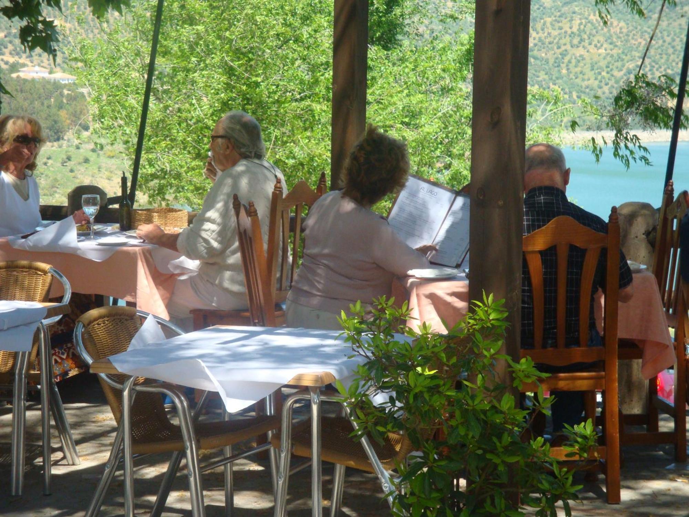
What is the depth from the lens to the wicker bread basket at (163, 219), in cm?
866.4
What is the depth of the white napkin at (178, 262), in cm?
780.9
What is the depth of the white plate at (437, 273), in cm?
609.0
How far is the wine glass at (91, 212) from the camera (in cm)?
808.6
